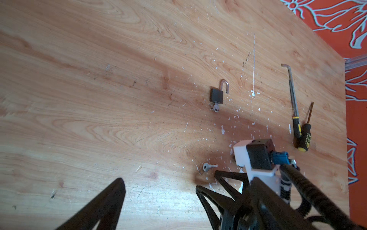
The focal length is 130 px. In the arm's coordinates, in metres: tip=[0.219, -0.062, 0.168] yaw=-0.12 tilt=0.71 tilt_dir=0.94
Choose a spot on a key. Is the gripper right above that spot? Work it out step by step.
Key: pixel (215, 108)
Going straight down, the gripper lands at: (152, 152)
Gap right in the picture ≈ 0.138 m
Gap up in the picture ≈ 0.084 m
Picture right, in the arm's axes = (cos(yaw), sin(yaw)) = (cos(-0.12), sin(-0.12)) = (0.993, -0.120)
Picture up, in the arm's axes = (-sin(yaw), cos(yaw)) = (0.120, 0.993)
Move = gap right * picture right + gap up * picture up = 0.138 * (0.993, -0.120) + 0.084 * (0.120, 0.993) = (0.147, 0.067) m
Target = tip + move = (0.219, -0.062) + (0.147, 0.067) = (0.366, 0.005) m
Distance to move = sqrt(0.147^2 + 0.067^2) = 0.162 m
Lined up (within 0.02 m)? 0.162 >= 0.02, so no
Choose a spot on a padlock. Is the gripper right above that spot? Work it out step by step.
Padlock: pixel (217, 95)
Going straight down, the gripper lands at: (152, 152)
Gap right in the picture ≈ 0.141 m
Gap up in the picture ≈ 0.110 m
Picture right, in the arm's axes = (cos(yaw), sin(yaw)) = (cos(-0.12), sin(-0.12)) = (0.993, -0.120)
Picture up, in the arm's axes = (-sin(yaw), cos(yaw)) = (0.120, 0.993)
Move = gap right * picture right + gap up * picture up = 0.141 * (0.993, -0.120) + 0.110 * (0.120, 0.993) = (0.153, 0.092) m
Target = tip + move = (0.219, -0.062) + (0.153, 0.092) = (0.372, 0.030) m
Distance to move = sqrt(0.153^2 + 0.092^2) = 0.179 m
Lined up (within 0.02 m)? 0.179 >= 0.02, so no
